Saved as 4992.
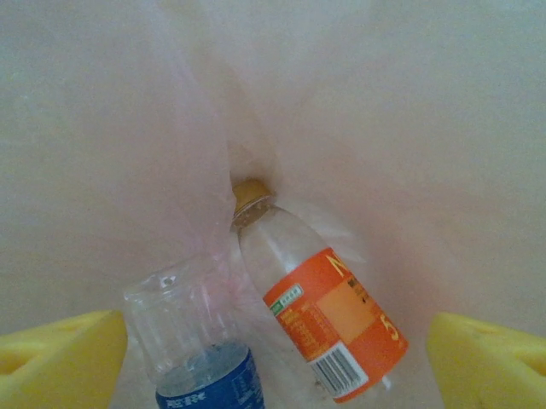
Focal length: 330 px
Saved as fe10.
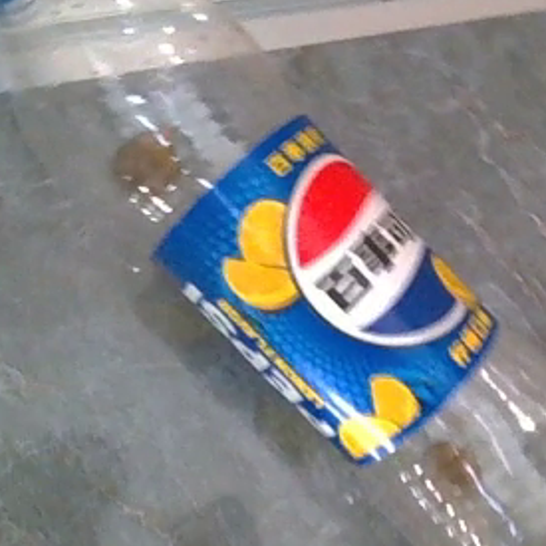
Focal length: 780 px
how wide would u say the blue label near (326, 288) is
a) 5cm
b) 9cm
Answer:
a
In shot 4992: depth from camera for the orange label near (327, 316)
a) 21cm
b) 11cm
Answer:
a
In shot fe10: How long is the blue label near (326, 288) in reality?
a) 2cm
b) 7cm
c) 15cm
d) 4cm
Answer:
b
